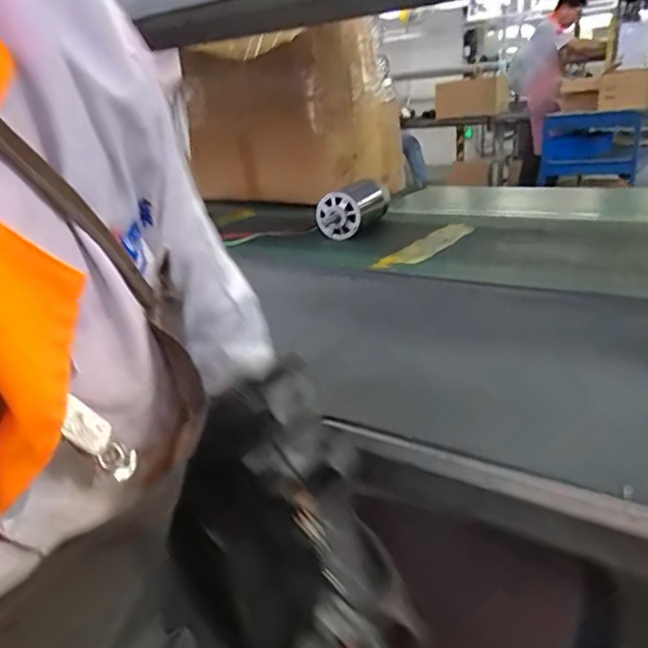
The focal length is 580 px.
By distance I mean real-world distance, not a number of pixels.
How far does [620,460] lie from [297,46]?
1091 mm

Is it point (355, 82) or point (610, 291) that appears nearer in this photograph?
point (610, 291)

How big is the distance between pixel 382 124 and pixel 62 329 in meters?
1.19

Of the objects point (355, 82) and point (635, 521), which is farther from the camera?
point (355, 82)

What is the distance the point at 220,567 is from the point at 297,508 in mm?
55

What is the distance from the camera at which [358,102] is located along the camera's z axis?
4.031 feet

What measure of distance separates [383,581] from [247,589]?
0.07m

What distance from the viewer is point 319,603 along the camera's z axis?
0.30 m

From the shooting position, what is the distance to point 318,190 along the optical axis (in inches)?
50.12

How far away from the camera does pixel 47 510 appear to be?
0.20 metres

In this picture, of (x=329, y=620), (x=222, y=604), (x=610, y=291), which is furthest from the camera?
(x=610, y=291)

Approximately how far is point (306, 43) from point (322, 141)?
195 mm

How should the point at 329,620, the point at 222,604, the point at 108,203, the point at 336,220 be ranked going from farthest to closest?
the point at 336,220 → the point at 222,604 → the point at 329,620 → the point at 108,203

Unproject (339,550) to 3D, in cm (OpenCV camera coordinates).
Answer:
(0.9, 12.4, 31.7)

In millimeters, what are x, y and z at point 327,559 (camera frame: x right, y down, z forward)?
(2, 125, 309)

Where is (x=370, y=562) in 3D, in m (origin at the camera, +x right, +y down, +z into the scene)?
(0.026, 0.133, 0.324)

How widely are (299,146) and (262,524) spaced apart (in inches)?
42.29

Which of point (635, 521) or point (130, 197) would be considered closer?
point (130, 197)

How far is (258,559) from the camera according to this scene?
1.044 feet

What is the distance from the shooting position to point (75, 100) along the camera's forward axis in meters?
0.20

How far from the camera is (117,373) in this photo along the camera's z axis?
0.727 ft

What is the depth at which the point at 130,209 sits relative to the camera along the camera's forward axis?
0.789 feet

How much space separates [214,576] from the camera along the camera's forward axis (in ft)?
1.07
